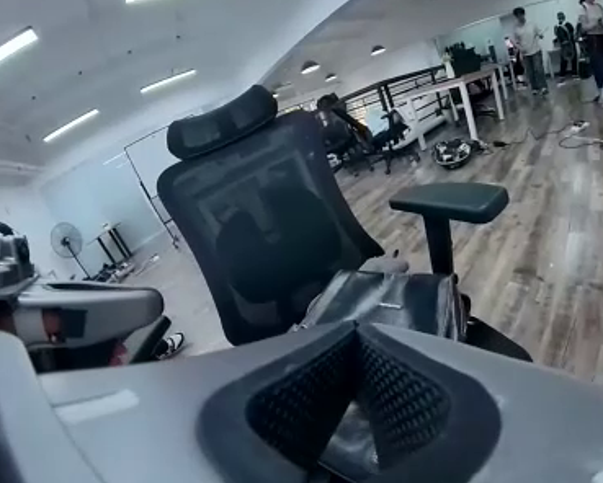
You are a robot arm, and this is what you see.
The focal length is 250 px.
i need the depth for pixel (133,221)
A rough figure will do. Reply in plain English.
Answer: About 525 cm from the camera.
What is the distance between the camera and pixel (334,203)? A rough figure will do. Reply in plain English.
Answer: Its depth is about 66 cm.
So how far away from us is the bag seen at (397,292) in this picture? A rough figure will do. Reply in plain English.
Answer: 36 cm, roughly.
